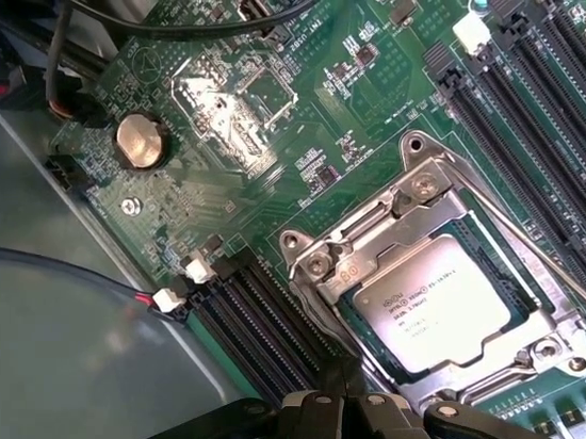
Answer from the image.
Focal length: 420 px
how wide would u say the cpu located at (x=443, y=302) is
(in centimeters)
Something like 4.3 cm.
Depth of the motherboard located at (x=234, y=118) from the viewer in centimeters?
It's 15.4 cm away.
So how far away from us is the cpu located at (x=443, y=302) in this picture in centimeters?
14.5 cm.
